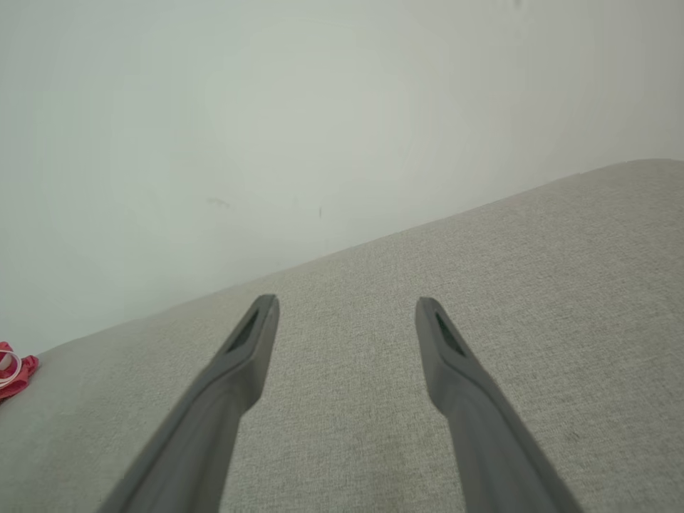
Input: depth from camera for point [231, 32]
Give it in mm. Reply in plain English.
Output: From the lens, point [231, 32] is about 499 mm away.
Input: What is the Euclidean distance between point [370, 349] and point [281, 20]? Give it in mm. Reply in plain English.
Output: The real-world distance between point [370, 349] and point [281, 20] is approximately 473 mm.
Input: How do point [254, 236] and point [370, 349] compare, which is closer to the camera? Reply in plain English.
Output: The nearer to the camera, of point [254, 236] and point [370, 349], is point [370, 349].
Input: Is the gap between the camera and point [581, 454] smaller than 400 mm? (yes/no)
Output: yes
